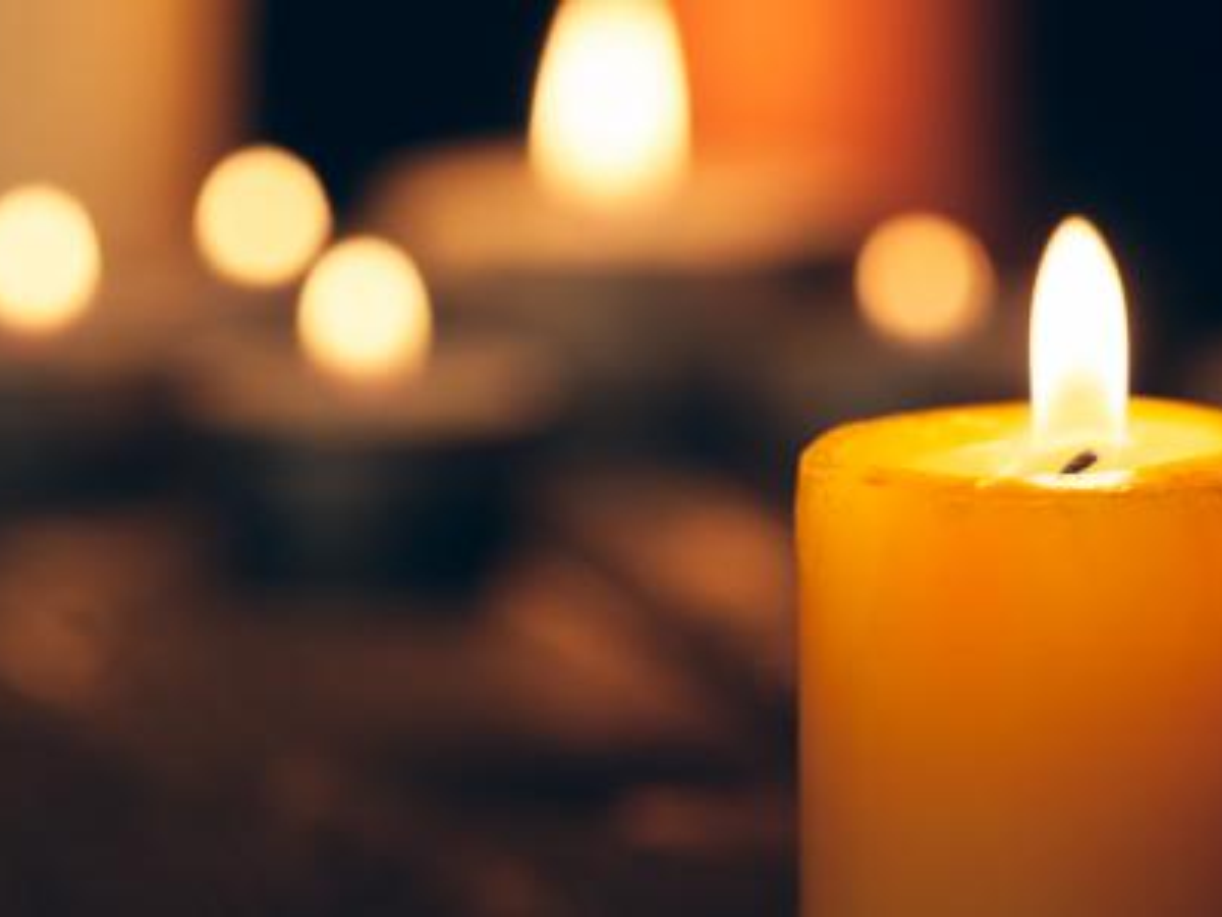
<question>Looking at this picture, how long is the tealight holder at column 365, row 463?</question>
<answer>In the real world, the longest dimension of the tealight holder at column 365, row 463 is about 4.4 centimetres.</answer>
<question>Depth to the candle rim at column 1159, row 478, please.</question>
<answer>The depth of the candle rim at column 1159, row 478 is 38.5 centimetres.</answer>
